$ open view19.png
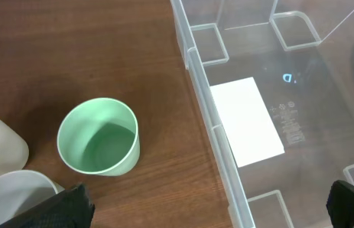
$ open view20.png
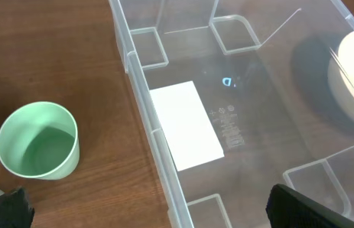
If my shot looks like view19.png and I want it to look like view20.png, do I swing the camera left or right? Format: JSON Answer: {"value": "right"}
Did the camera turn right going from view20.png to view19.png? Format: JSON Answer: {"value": "no"}
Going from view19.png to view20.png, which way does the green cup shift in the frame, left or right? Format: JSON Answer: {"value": "left"}
